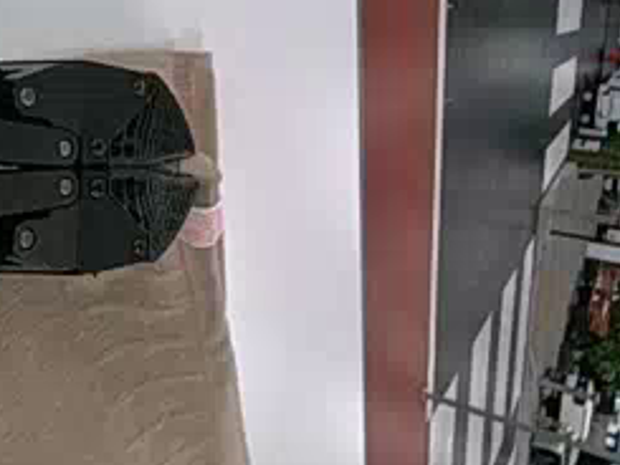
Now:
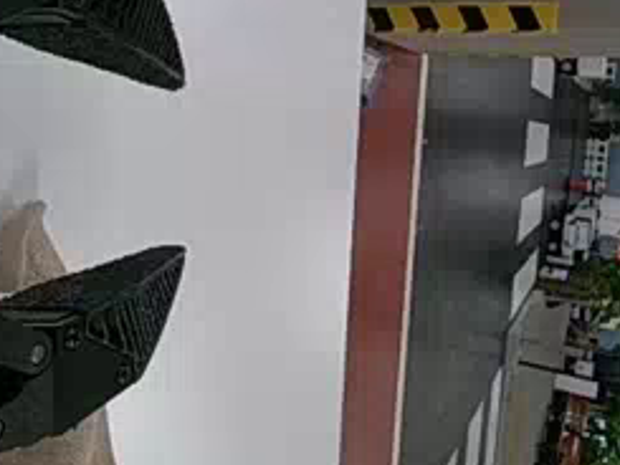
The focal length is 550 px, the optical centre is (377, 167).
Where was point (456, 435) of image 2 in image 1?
[491, 301]
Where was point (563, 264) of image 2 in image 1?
[596, 135]
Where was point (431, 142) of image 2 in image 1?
[456, 8]
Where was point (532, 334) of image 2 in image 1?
[564, 206]
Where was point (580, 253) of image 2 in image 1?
[614, 124]
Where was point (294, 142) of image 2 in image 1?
out of view
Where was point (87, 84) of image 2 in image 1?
out of view
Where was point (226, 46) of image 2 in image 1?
out of view
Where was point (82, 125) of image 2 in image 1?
out of view
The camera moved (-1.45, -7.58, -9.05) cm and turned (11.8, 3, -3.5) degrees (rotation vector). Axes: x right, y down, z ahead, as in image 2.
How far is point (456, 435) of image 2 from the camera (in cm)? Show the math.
Same point in image 1: (491, 301)
Lens distortion: small
Without the rotation = (491, 301) rotated by (-11.8, -3, 3.5) degrees = (456, 434)
Parallax in y = 434 - 435 = -1 px, too small to triangulate
Depth ≈ 469.1 cm
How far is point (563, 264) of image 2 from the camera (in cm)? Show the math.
Same point in image 1: (596, 135)
Lens distortion: small
Without the rotation = (596, 135) rotated by (-11.8, -3, 3.5) degrees = (564, 261)
Parallax in y = 261 - 264 = -3 px, too small to triangulate
Depth ≈ 922.3 cm
